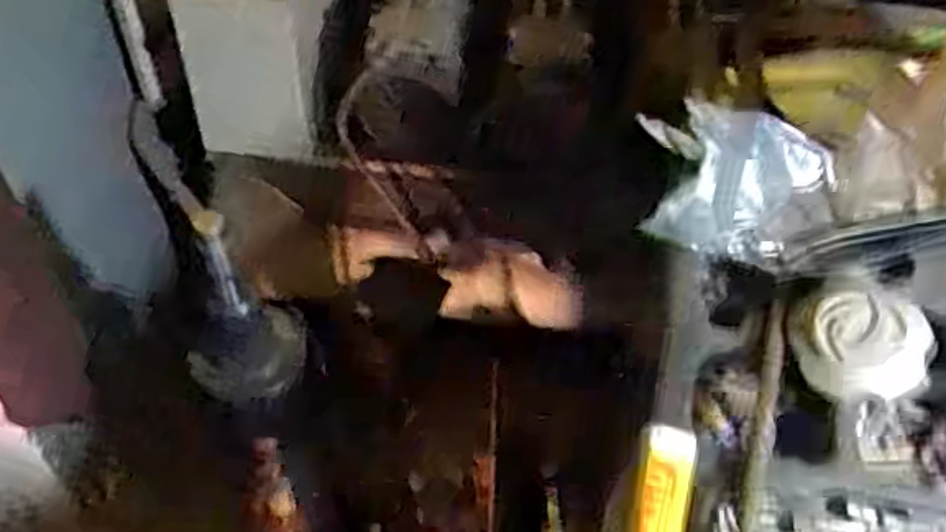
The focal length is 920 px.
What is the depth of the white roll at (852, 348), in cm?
60.0
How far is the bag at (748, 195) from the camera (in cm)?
68.8
